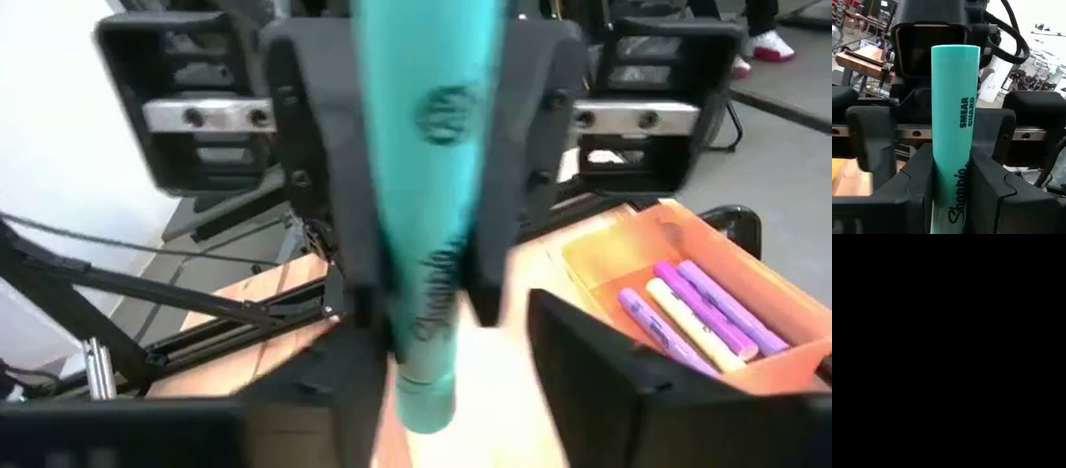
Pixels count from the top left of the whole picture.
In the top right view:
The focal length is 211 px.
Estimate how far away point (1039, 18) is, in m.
4.86
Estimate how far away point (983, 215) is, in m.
0.07
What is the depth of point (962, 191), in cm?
8.6
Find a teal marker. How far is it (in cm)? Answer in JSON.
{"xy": [955, 111], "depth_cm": 7.5}
